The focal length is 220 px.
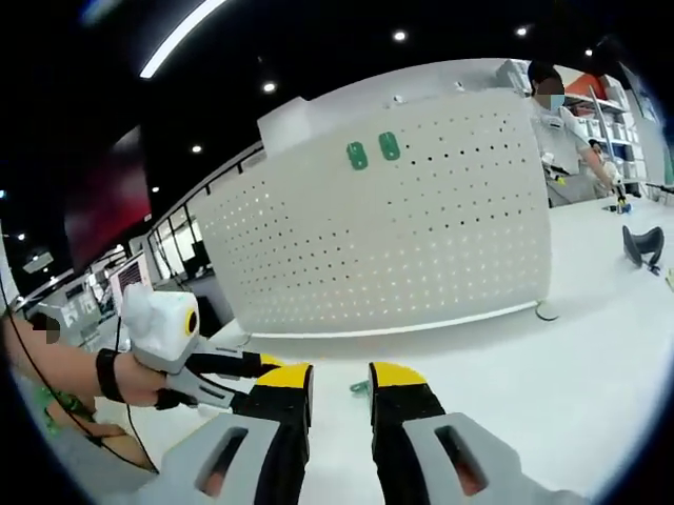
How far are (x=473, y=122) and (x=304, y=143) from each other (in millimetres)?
271

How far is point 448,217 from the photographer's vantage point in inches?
11.88

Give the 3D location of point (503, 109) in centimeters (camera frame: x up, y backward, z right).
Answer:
(23.0, -21.0, 24.9)

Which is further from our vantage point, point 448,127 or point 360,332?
point 360,332

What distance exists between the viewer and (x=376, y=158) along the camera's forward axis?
0.306 meters

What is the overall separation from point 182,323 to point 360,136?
13.07 inches

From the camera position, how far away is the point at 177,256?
4.522 m

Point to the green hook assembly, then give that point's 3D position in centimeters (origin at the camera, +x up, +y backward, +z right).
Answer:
(359, 388), at (-18.3, -27.8, 2.7)

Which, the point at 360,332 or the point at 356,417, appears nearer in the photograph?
the point at 356,417

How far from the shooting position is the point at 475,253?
0.305 meters

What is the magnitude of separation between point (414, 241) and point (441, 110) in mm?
211

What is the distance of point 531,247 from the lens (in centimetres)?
26.6

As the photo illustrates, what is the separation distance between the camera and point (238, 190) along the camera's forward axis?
402mm

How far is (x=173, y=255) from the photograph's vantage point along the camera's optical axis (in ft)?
14.907

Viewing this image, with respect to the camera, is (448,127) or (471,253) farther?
(471,253)

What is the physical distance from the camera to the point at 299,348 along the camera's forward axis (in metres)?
0.438

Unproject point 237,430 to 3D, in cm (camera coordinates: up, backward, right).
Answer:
(-5.1, -4.6, -3.0)

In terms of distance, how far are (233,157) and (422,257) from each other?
14.159 ft
